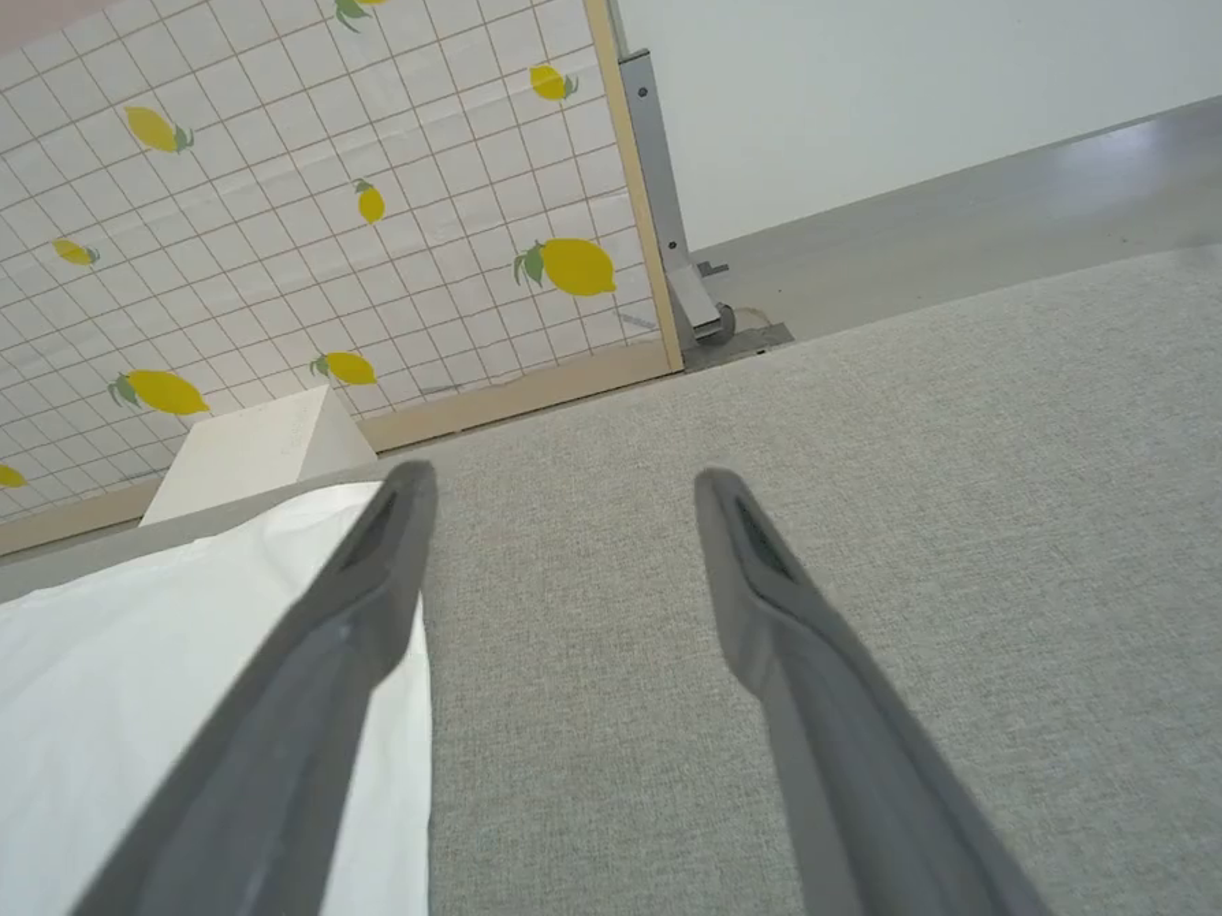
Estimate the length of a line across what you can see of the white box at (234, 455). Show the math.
True span ≈ 25.6 cm
Opposite edges: (165, 475), (355, 421)
Span in pixels = √((355 − 165)² + (475 − 421)²) = 198 px
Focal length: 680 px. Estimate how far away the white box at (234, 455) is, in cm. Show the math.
Distance = focal length × true span ÷ span in pixels = 680 × 25.6 ÷ 198 = 87.9 cm
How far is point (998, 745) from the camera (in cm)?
19.1
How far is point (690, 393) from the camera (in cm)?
36.9
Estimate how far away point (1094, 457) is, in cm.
25.5
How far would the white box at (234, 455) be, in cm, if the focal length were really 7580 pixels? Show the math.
Distance = focal length × true span ÷ span in pixels = 7580 × 25.6 ÷ 198 = 980.0 cm
